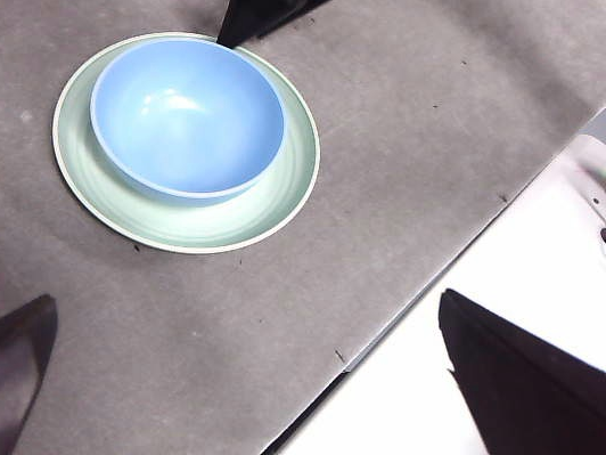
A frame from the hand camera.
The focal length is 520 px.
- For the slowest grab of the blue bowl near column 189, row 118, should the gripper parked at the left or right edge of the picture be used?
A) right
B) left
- A
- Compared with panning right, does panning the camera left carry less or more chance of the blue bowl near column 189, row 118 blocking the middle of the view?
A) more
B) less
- A
